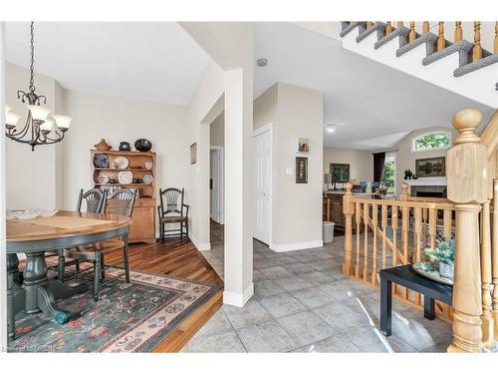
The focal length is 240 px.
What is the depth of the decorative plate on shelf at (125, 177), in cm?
429.1
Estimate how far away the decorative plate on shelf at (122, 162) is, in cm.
432.4
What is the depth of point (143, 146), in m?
4.289
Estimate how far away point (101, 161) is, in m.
4.113
